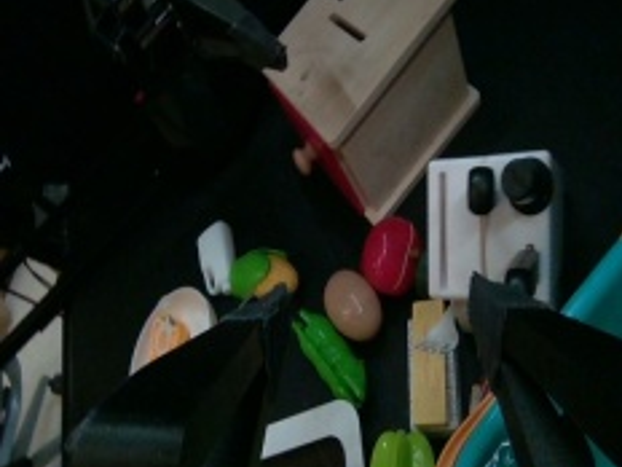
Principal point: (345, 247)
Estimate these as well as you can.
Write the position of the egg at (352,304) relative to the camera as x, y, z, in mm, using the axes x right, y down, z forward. (6, 37, 365)
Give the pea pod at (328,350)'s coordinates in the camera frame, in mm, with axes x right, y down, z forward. (-15, 67, 366)
